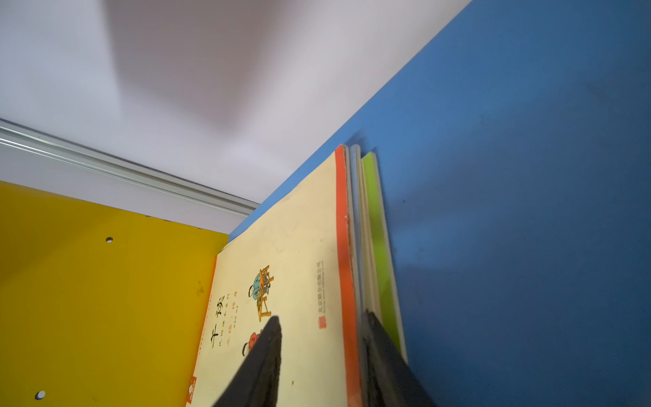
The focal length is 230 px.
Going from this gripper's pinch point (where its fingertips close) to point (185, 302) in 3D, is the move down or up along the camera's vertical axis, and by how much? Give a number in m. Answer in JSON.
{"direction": "down", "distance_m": 0.065}

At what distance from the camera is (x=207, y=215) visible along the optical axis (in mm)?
559

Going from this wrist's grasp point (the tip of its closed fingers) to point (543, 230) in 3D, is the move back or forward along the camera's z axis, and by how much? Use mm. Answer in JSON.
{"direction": "back", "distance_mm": 27}

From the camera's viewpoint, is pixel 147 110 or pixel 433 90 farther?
pixel 147 110

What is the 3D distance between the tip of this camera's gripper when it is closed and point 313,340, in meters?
0.026

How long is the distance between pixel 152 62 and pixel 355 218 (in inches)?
12.44

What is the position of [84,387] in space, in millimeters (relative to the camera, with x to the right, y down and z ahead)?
(-212, 159, 206)

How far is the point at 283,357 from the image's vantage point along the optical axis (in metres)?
0.130

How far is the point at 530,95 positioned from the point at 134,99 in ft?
1.433

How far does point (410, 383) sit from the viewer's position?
0.061 metres

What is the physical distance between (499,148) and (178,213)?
591 mm

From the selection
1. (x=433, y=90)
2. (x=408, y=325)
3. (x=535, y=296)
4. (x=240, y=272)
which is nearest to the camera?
(x=535, y=296)

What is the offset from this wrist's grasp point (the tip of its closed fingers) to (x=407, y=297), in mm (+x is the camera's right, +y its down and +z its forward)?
(36, -12, 1)

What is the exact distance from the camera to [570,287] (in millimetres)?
61

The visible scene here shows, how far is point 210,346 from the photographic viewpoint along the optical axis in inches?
9.43

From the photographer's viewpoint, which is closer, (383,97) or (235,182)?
(383,97)

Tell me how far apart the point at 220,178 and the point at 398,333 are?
1.661 feet

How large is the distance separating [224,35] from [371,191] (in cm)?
23.0

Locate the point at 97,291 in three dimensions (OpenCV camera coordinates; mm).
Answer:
(-226, 88, 232)

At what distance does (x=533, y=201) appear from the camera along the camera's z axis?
71 millimetres

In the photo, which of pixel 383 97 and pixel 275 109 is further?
pixel 275 109

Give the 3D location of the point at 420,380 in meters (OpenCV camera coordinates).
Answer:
(0.037, 0.062, 0.083)

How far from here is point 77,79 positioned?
304 millimetres

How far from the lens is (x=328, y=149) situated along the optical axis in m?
0.183

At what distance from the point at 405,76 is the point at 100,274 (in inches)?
12.98

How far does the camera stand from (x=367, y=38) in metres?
0.232

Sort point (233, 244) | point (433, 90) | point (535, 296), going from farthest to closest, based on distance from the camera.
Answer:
point (233, 244) > point (433, 90) > point (535, 296)
